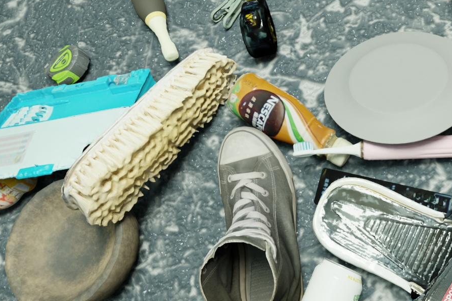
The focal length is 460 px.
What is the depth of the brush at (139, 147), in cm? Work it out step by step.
Edge pixels: (220, 54), (80, 210)
Actual size across the view: about 25.7 cm
Size in pixels = sqrt((220 - 80)^2 + (210 - 54)^2) = 210 px
Depth = focal length * actual size / size in pixels = 460 * 25.7 / 210 = 56.3 cm
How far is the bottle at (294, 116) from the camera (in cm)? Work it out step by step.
Edge pixels: (232, 87), (348, 156)
Actual size across the view: about 16.9 cm
Size in pixels = sqrt((348 - 232)^2 + (156 - 87)^2) = 135 px
Depth = focal length * actual size / size in pixels = 460 * 16.9 / 135 = 57.6 cm
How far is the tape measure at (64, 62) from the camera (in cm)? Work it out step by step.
Edge pixels: (82, 49), (53, 81)
Actual size across the view: about 6.5 cm
Size in pixels = sqrt((82 - 53)^2 + (81 - 49)^2) = 43 px
Depth = focal length * actual size / size in pixels = 460 * 6.5 / 43 = 69.5 cm
